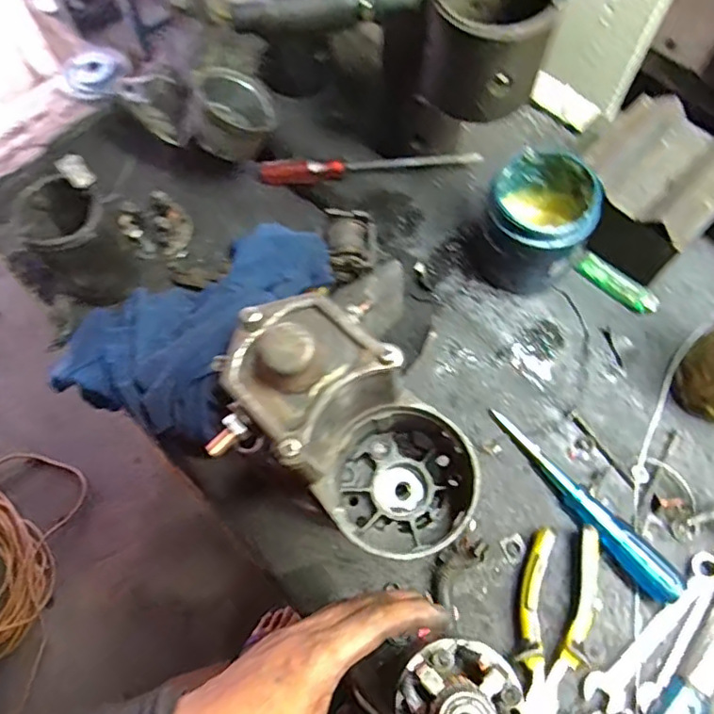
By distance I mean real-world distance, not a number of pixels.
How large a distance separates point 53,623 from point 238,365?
131.0cm

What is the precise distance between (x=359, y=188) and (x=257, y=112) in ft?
0.428

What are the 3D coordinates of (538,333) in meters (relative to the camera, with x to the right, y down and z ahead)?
(0.173, -0.022, 0.544)

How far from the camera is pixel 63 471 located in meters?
1.390

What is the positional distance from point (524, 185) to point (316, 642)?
0.426 metres

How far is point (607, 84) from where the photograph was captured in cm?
74.1

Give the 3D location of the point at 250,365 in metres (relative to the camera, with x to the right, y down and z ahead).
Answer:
(-0.050, 0.004, 0.268)

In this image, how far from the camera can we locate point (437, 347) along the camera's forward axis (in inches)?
21.37

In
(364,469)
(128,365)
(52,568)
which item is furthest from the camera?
(52,568)

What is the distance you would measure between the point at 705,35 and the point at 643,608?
36.69 inches

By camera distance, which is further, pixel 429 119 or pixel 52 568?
pixel 52 568

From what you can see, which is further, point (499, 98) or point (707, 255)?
point (707, 255)

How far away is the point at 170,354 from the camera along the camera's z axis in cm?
46.0

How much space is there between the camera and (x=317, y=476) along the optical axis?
0.286m

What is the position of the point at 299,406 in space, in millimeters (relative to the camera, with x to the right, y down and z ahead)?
(-26, 22, 258)

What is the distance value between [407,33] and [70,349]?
428 millimetres

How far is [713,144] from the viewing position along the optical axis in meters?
0.507

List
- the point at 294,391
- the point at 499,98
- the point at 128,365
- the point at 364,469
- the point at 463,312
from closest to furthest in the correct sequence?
the point at 294,391 → the point at 364,469 → the point at 499,98 → the point at 128,365 → the point at 463,312

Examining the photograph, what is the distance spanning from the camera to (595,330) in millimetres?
536

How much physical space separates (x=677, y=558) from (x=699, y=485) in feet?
0.206

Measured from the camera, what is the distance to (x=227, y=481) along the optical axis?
50.3 centimetres

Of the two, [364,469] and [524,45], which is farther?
[524,45]

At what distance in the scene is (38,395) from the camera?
145.7 cm
